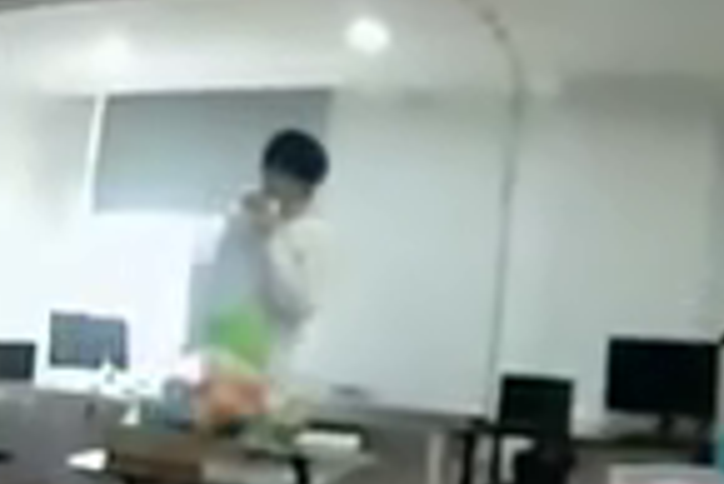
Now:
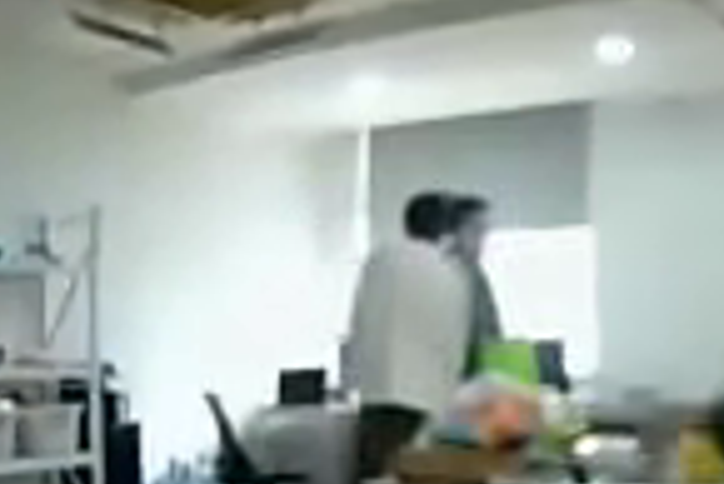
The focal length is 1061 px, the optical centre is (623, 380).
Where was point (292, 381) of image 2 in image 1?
out of view
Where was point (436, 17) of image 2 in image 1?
out of view
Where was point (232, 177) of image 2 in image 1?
out of view
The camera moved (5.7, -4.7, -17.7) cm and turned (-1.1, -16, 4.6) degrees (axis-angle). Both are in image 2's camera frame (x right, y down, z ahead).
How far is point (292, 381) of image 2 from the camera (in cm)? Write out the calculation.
In image 1: out of view, so can't triangulate
Depth by eye ≈ 571.0 cm
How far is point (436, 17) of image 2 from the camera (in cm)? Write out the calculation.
In image 1: out of view, so can't triangulate
Depth by eye ≈ 445.8 cm
